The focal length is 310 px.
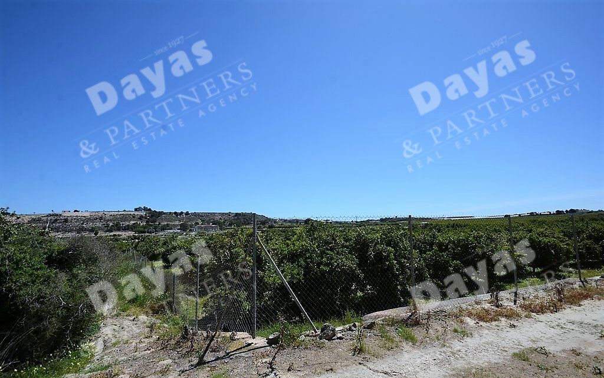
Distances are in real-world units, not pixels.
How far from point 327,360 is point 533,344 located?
10.6ft

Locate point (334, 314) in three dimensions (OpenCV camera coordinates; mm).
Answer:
(748, 2917, 7320)

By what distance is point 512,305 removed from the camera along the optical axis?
6.51 meters

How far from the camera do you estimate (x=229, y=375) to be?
4.14m

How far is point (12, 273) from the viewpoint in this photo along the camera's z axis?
592 cm

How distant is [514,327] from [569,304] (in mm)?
2258

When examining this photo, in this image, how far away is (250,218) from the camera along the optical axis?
18.7 ft

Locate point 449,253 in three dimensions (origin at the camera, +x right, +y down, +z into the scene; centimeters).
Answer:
(470, 206, 1002)

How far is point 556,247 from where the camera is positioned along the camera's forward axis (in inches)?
512

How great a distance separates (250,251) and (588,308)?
7.24 meters

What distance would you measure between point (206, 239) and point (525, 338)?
871 cm

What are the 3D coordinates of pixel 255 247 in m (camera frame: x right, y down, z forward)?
(-0.74, 0.93, 4.97)

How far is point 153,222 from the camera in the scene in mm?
48062

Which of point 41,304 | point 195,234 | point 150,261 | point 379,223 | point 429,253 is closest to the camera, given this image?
point 41,304

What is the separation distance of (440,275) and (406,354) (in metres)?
5.66

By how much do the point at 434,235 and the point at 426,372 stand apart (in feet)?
23.7

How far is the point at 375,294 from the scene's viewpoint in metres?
7.93

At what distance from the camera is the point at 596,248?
1393cm

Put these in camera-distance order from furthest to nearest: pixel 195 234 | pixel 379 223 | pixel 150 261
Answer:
pixel 150 261 → pixel 195 234 → pixel 379 223

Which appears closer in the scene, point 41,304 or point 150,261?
point 41,304

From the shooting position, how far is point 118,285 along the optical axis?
29.9ft

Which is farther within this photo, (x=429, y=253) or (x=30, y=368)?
(x=429, y=253)
